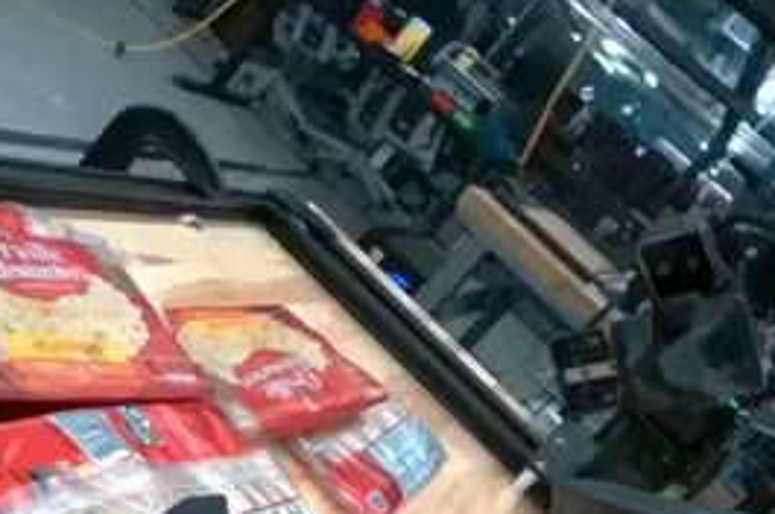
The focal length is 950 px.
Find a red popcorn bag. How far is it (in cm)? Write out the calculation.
Position in the image: (293, 389)
Endpoints: (189, 308), (334, 426)
Span in pixels = √((334 - 189)² + (426 - 308)²) = 187 px
Real span ≈ 10.3 cm
Distance = focal length × real span / span in pixels = 950 × 10.3 / 187 = 52.3 cm
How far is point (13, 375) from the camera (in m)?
0.353
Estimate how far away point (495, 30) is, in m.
3.233
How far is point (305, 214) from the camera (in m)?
0.828
